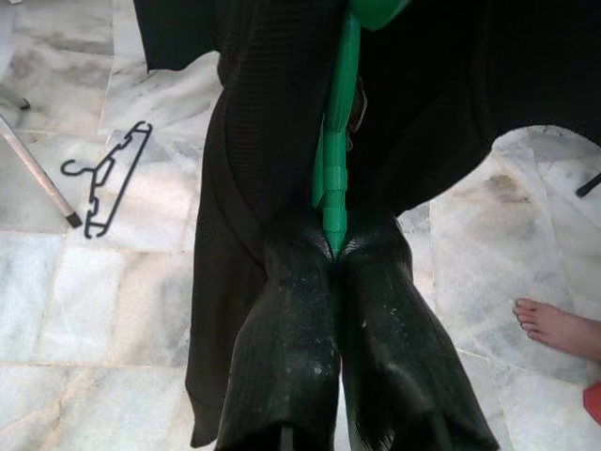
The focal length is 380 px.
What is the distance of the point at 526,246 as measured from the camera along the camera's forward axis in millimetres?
905

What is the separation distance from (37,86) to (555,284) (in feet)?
4.79

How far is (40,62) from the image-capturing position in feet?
3.66

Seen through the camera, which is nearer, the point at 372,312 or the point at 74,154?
the point at 372,312

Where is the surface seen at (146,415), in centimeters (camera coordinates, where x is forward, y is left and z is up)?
(68.9, 28.7, -34.8)

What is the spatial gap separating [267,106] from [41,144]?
1.12m

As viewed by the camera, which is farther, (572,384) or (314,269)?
(572,384)

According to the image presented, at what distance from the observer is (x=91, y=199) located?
0.89m

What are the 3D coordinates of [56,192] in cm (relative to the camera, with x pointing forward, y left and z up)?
(80.7, 53.0, 7.5)

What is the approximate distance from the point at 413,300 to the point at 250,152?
0.161 ft

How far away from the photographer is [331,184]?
85 millimetres

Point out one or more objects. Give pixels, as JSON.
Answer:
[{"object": "green plastic hanger", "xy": [335, 179]}]

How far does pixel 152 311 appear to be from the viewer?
77.6 cm

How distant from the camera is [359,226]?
84mm

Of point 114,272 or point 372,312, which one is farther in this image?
point 114,272

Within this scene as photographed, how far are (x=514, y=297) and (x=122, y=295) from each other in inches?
33.84

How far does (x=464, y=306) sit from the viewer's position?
83.0 centimetres

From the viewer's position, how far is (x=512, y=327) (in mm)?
816
